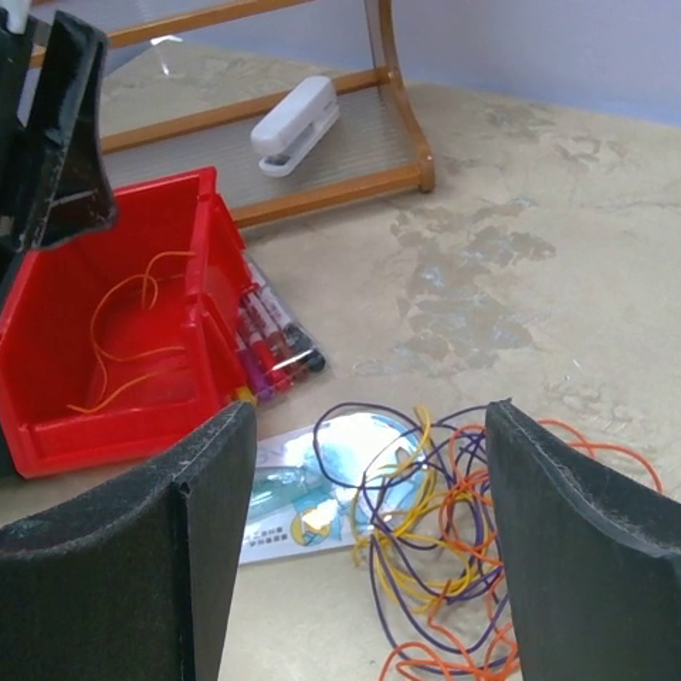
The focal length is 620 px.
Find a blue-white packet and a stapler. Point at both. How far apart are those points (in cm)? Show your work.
Blue-white packet: at (331, 490), depth ≈ 34.5 cm
Stapler: at (294, 118), depth ≈ 50.1 cm
Offset in the image plane ≈ 27.0 cm
Depth offset = 50.1 - 34.5 = 15.6 cm
Straight-line distance = sqrt(offset in the image plane^2 + depth offset^2) = sqrt(27.0^2 + 15.6^2) = 31.2 cm
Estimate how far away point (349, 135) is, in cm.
56.7
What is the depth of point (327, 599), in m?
0.31
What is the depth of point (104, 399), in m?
0.40
